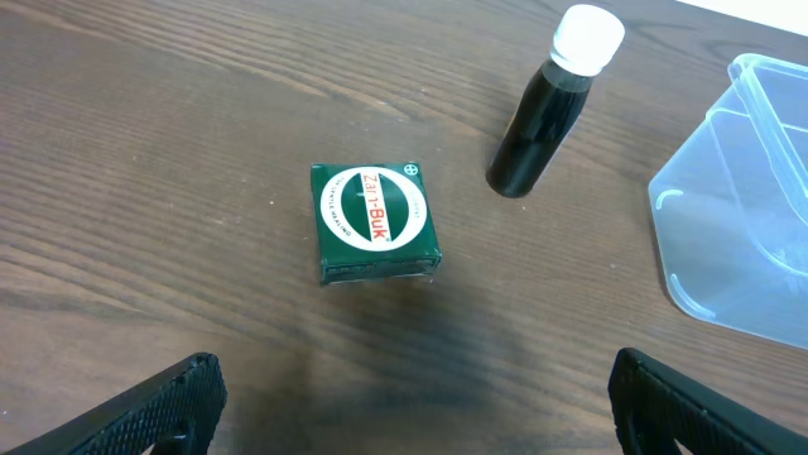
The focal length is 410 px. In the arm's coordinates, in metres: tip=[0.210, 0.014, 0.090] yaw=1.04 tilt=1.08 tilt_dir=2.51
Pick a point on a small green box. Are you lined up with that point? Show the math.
Small green box: at (376, 238)
Going straight down, the gripper lands at: (360, 440)
Offset right in the image ≈ -0.001 m
Offset up in the image ≈ 0.088 m
Image right, in the arm's axes = (cos(yaw), sin(yaw)) = (cos(1.04), sin(1.04)) = (0.506, 0.862)
Image up, in the arm's axes = (-sin(yaw), cos(yaw)) = (-0.862, 0.506)
Move = offset right × image right + offset up × image up = -0.001 × (0.506, 0.862) + 0.088 × (-0.862, 0.506) = (-0.076, 0.044) m
Target = tip + move = (0.210, 0.014) + (-0.076, 0.044) = (0.134, 0.058) m
Distance to move = √((-0.076)² + 0.044²) = 0.088 m
Lined up (within 0.02 m)? 0.088 ≥ 0.02, so no
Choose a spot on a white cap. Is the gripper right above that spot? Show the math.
White cap: at (590, 32)
Going straight down, the gripper lands at: (360, 440)
Offset right in the image ≈ 0.088 m
Offset up in the image ≈ 0.161 m
Image right, in the arm's axes = (cos(yaw), sin(yaw)) = (cos(1.04), sin(1.04)) = (0.506, 0.862)
Image up, in the arm's axes = (-sin(yaw), cos(yaw)) = (-0.862, 0.506)
Move = offset right × image right + offset up × image up = 0.088 × (0.506, 0.862) + 0.161 × (-0.862, 0.506) = (-0.094, 0.157) m
Target = tip + move = (0.210, 0.014) + (-0.094, 0.157) = (0.116, 0.171) m
Distance to move = √((-0.094)² + 0.157²) = 0.183 m
Lined up (within 0.02 m)? 0.183 ≥ 0.02, so no
